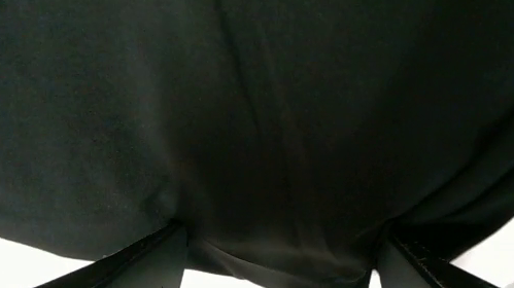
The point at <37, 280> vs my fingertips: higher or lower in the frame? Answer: lower
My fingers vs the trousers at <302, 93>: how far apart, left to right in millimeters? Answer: right: 8 millimeters
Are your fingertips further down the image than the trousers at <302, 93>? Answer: yes
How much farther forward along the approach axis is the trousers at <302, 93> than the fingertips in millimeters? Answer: 10 millimeters
